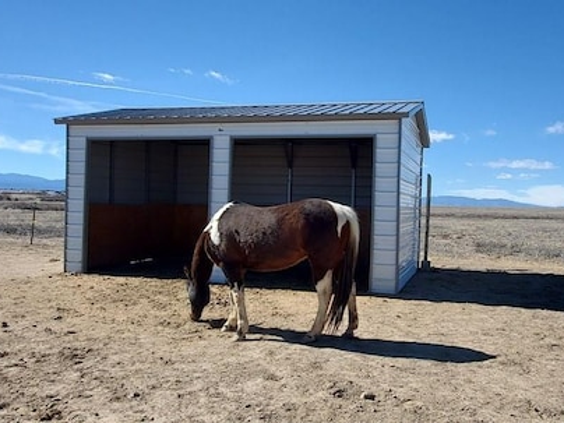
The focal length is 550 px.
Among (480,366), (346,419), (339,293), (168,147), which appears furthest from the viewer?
(168,147)

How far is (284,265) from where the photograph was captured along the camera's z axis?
658 cm

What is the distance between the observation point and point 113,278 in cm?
1080

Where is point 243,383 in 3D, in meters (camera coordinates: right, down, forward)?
(-0.32, 1.44, 4.67)

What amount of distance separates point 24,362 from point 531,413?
4.38 metres

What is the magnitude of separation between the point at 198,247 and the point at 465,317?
12.4ft

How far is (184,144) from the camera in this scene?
48.0 ft

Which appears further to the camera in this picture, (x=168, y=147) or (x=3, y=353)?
(x=168, y=147)

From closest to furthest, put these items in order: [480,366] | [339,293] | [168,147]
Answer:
[480,366] < [339,293] < [168,147]

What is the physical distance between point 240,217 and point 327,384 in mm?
2715

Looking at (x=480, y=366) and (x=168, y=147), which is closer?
(x=480, y=366)

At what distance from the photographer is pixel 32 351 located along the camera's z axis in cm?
566

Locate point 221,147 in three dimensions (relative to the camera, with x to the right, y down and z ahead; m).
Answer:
(-1.11, -1.19, 10.39)

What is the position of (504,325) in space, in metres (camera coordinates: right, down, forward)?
(2.90, 1.50, 6.93)

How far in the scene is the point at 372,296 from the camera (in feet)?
29.7

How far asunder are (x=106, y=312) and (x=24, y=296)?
1.80 meters

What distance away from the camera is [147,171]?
1395 cm

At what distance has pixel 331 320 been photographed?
614 centimetres

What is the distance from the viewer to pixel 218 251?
6697mm

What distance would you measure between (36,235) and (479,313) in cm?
1811

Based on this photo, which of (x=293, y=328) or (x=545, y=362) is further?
(x=293, y=328)

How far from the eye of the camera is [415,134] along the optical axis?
36.8 feet

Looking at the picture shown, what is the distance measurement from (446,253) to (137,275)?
34.0ft
